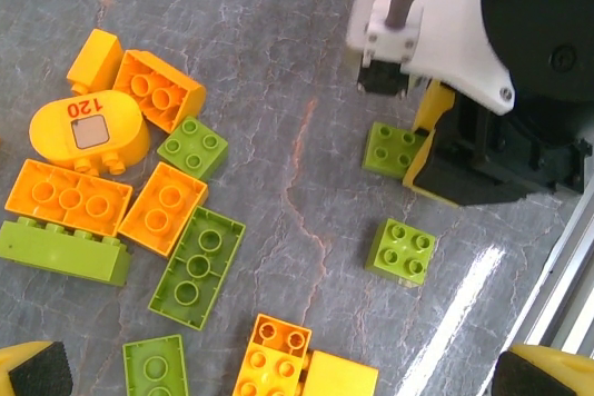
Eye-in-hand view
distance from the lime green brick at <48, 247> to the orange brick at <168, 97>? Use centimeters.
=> 11.5 cm.
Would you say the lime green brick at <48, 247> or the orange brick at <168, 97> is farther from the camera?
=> The orange brick.
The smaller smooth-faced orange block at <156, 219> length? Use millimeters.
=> 47 mm.
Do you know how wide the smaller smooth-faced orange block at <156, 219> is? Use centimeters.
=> 3.2 cm.
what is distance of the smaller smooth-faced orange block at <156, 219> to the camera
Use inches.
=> 10.0 in.
